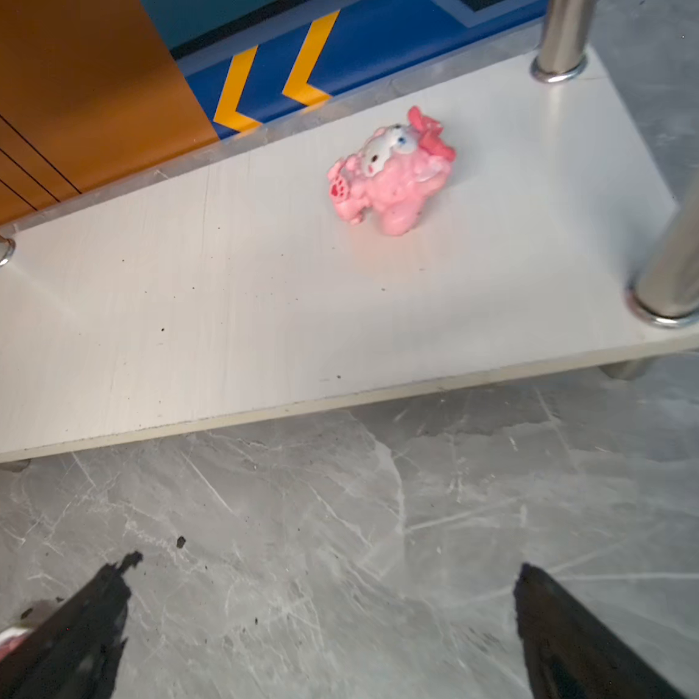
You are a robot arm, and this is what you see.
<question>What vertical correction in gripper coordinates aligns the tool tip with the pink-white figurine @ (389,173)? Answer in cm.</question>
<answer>up: 7.0</answer>
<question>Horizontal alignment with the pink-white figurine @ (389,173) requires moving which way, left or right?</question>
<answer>right</answer>
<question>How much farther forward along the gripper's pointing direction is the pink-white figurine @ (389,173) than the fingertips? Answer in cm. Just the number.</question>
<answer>16.6</answer>
